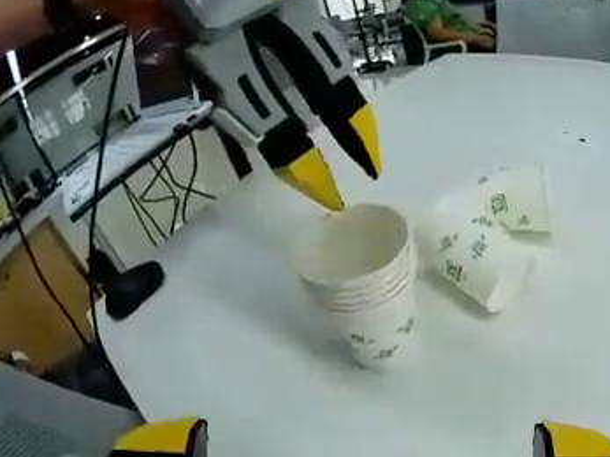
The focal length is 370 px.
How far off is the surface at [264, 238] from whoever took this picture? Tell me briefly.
Maybe 46.9 cm.

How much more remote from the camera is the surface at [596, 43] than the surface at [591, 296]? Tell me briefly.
Looks like 45.1 cm.

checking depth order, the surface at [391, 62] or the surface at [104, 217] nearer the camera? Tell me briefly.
The nearer one is the surface at [104, 217].

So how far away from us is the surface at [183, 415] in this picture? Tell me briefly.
Somewhere near 28.5 cm.

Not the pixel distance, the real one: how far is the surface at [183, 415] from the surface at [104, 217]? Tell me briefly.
I get 177.7 cm.

